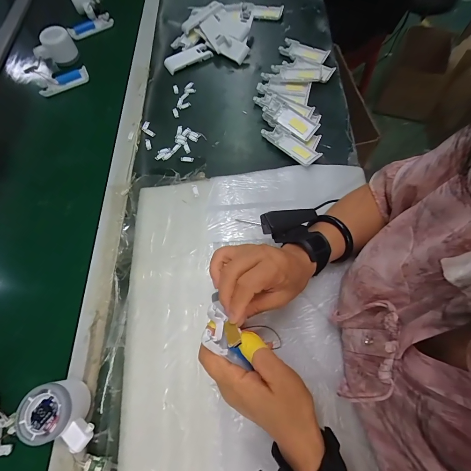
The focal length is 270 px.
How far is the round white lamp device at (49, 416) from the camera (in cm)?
31.8
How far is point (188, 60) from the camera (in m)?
0.577
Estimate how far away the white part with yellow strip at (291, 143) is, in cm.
48.2
